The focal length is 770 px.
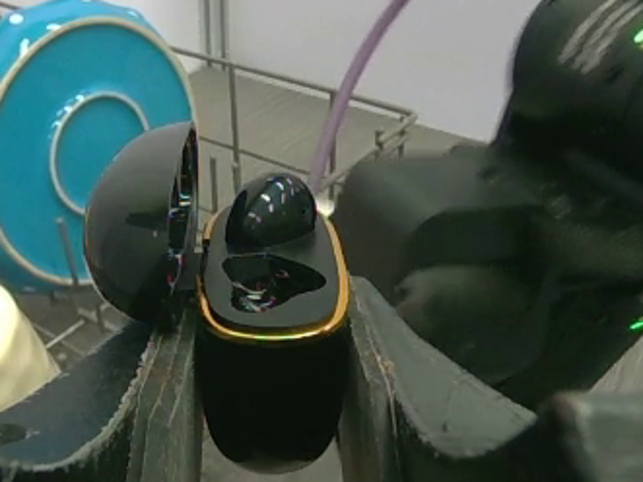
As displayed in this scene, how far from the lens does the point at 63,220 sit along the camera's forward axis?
0.461m

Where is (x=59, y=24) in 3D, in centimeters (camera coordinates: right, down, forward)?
(-15.1, -12.5, 42.6)

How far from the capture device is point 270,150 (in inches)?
30.77

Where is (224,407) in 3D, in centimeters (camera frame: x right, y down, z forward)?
(-1.4, 2.4, 11.1)

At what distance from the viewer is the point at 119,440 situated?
7.1 cm

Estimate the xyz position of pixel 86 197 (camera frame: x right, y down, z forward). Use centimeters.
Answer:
(-14.8, -2.8, 47.2)

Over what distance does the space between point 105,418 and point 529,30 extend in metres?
0.195

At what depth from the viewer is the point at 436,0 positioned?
0.835 m

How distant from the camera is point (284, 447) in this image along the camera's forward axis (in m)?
0.116

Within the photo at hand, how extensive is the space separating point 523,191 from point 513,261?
20mm

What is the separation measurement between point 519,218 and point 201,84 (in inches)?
30.60

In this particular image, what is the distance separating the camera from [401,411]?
0.265 feet

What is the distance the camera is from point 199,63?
998mm

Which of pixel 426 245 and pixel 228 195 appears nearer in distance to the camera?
pixel 426 245

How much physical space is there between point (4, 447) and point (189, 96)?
47.5 cm

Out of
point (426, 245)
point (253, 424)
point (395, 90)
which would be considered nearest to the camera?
point (253, 424)

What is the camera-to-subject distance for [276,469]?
121 millimetres

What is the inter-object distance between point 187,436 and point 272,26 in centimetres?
92.8

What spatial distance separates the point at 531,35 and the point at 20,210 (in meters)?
0.318

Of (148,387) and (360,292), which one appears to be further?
(360,292)

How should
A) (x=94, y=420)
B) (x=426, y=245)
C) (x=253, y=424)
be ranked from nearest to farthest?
(x=94, y=420) < (x=253, y=424) < (x=426, y=245)

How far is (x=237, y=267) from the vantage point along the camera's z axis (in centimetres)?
12.1

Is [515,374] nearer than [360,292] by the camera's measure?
No
